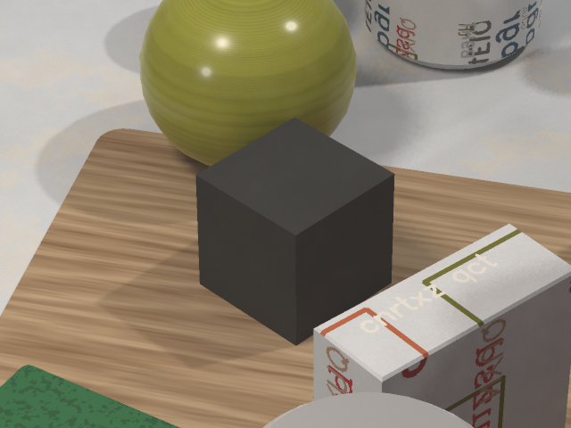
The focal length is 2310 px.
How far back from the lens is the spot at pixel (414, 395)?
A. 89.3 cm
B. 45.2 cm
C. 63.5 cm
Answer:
C
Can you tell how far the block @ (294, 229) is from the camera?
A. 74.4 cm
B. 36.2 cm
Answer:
A
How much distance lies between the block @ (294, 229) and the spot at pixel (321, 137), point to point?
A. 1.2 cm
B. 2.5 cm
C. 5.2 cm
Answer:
C
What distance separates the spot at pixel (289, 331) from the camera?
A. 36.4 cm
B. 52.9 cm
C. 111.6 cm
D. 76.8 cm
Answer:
D
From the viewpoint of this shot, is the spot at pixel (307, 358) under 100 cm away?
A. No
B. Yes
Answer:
B
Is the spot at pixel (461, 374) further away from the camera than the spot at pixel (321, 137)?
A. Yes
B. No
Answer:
B
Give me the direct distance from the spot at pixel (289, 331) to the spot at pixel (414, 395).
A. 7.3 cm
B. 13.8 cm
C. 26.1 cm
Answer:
B
